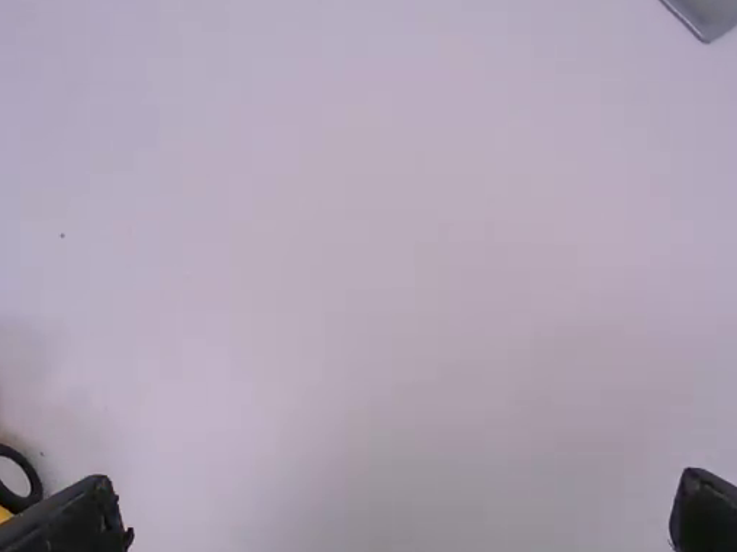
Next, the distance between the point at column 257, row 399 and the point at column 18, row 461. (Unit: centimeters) 8.4 cm.
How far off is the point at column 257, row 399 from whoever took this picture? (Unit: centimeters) 21.4 cm.
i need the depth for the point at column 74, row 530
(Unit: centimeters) 8.3 cm.
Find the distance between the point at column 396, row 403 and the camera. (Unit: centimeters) 21.5 cm.
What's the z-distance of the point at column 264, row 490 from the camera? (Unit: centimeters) 20.4 cm.
